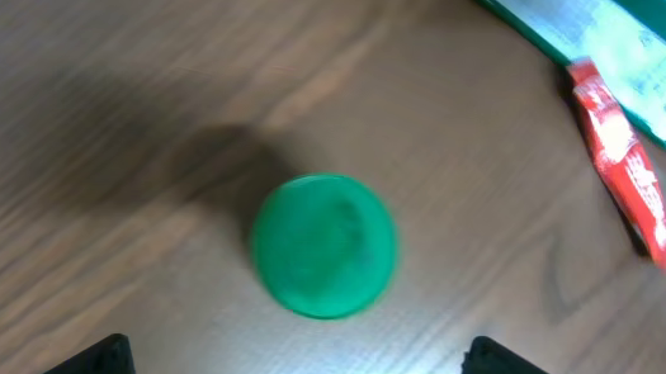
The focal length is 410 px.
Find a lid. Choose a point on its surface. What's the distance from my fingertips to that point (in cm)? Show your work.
Where the fingertips would meet: pixel (291, 359), depth ≈ 9.5 cm
Lid: pixel (324, 244), depth ≈ 17.5 cm
Ahead = object depth - fingertip depth = 17.5 - 9.5 = 8.0 cm
Right of the fingertips ≈ 1.3 cm
Down from the fingertips ≈ -2.1 cm
Total distance = √(ahead² + right² + down²) = √(8.0² + 1.3² + (-2.1)²) = 8.4 cm
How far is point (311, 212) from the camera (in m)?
0.176
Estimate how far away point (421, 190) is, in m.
0.279
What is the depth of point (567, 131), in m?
0.298
